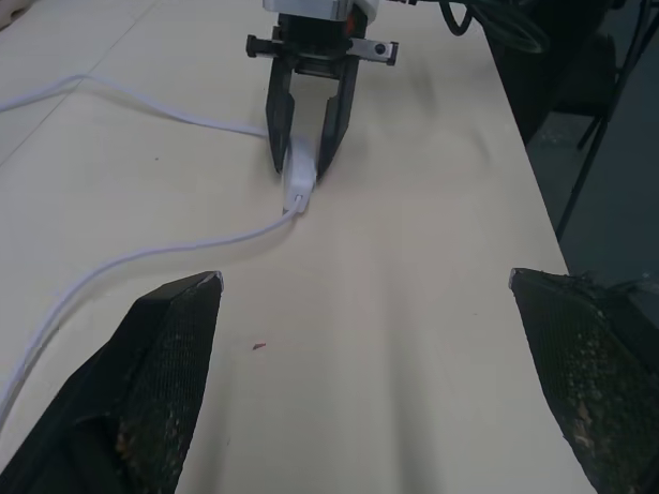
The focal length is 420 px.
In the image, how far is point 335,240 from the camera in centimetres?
24.7

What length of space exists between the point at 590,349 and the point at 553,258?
187 millimetres

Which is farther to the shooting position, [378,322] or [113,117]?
[113,117]

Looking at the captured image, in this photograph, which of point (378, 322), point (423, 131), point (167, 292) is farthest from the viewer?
point (423, 131)

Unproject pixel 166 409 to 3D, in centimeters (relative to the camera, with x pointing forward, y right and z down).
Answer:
(6.8, -2.7, 2.7)

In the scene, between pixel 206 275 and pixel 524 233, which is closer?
pixel 206 275

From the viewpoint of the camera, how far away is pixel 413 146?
30.3 centimetres

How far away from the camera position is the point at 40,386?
7.78 inches

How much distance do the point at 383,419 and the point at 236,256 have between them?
11.8cm

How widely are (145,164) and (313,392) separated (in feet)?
0.683

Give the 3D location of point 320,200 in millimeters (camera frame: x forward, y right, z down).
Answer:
(267, -6, -29)

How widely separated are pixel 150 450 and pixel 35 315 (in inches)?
7.99

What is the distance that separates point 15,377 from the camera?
0.200 meters

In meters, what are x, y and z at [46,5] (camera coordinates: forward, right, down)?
(0.515, -0.351, -0.300)

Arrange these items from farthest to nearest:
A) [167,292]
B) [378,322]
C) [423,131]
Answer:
1. [423,131]
2. [378,322]
3. [167,292]

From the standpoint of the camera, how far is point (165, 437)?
68mm

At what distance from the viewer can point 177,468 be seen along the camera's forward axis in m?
0.073

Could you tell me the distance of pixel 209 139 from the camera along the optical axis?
31.6cm

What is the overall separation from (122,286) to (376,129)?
0.205 m

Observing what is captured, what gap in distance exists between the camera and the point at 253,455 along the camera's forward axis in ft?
0.572

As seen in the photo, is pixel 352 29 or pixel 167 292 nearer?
pixel 167 292

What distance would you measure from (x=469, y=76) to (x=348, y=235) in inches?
8.58

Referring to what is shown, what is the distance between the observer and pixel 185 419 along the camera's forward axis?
0.251 ft
